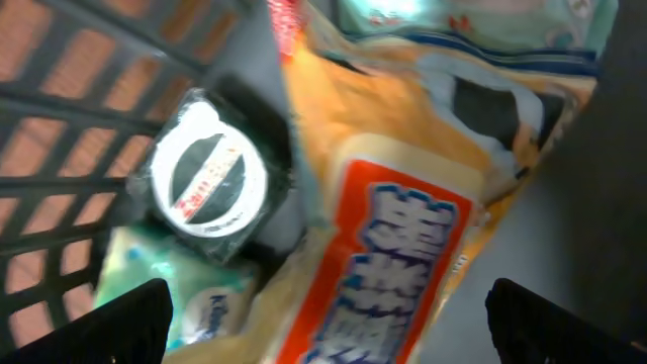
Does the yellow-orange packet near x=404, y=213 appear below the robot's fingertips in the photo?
no

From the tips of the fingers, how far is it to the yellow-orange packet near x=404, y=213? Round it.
roughly 4 cm

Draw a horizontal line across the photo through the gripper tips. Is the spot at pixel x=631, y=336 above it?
no

